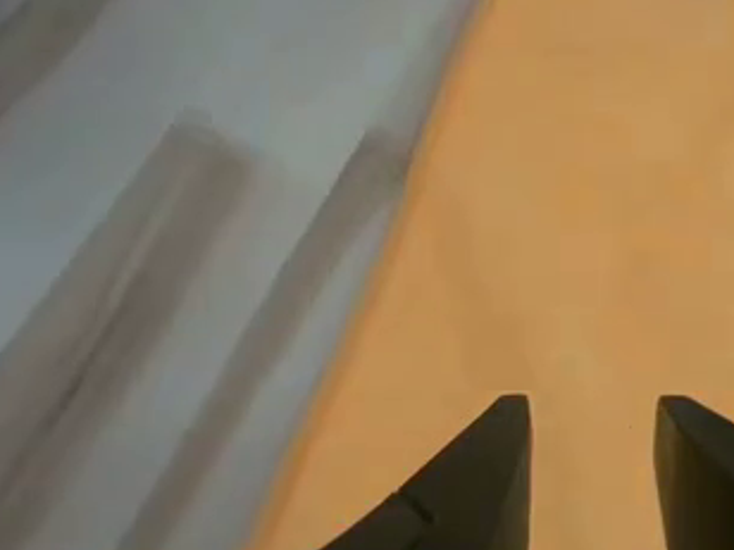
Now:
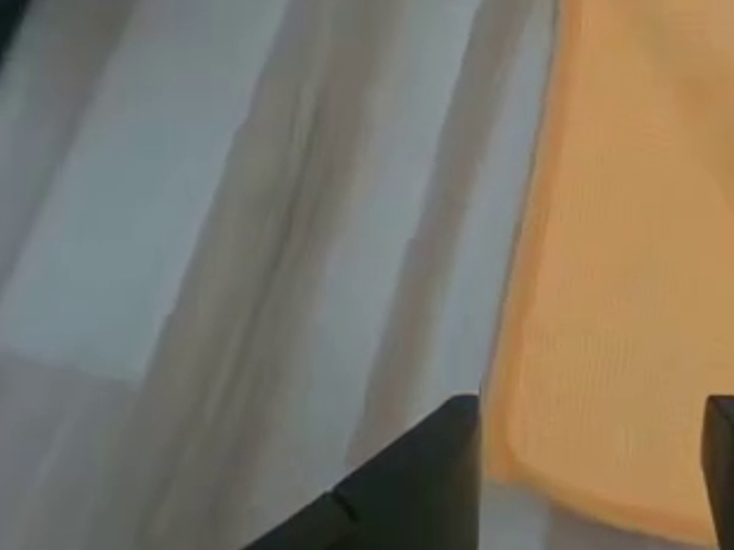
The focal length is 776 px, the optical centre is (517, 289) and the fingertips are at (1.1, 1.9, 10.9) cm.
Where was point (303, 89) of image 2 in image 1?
[129, 256]
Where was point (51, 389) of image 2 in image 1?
out of view
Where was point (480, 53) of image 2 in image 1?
[304, 258]
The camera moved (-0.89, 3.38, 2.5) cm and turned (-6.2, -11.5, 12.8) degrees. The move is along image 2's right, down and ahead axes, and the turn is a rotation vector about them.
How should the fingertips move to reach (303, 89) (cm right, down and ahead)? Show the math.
In image 1: (129, 256)
Lens distortion: small
Without the rotation = (129, 256) rotated by (6.2, 11.5, -12.8) degrees = (299, 242)
Shift in y = 242 - 89 = 153 px
Pixels from centre = 242 - 289 = -47 px
Depth = (focal length * move down - pixels from centre * move ahead) / shift = (776 * 3.38 - (-47) * 2.5) / 153 = (2622.88 - (-117.5)) / 153 = 2740.38 / 153 = 17.9 cm
Right of the camera = (x - centre x) * depth / focal length = (303 - 517) * 17.9 / 776 = -4.9 cm
Down from the camera = (y - centre y) * depth / focal length = (89 - 289) * 17.9 / 776 = -4.6 cm
Offset = (right, down, depth) - fingertips = (-4.9, -4.6, 17.9) - (1.1, 1.9, 10.9) = (-6.0, -6.5, 7.0) cm
Between the fingers? no
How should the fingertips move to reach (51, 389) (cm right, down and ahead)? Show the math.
In image 1: out of view, so can't triangulate
Depth by eye ~ 15.3 cm
Right of the camera = (x - centre x) * depth / focal length = (51 - 517) * 15.3 / 776 = -9.2 cm
Down from the camera = (y - centre y) * depth / focal length = (389 - 289) * 15.3 / 776 = 2.0 cm
Offset = (right, down, depth) - fingertips = (-9.2, 2.0, 15.3) - (1.1, 1.9, 10.9) = (-10.3, 0.1, 4.4) cm
Between the fingers? no
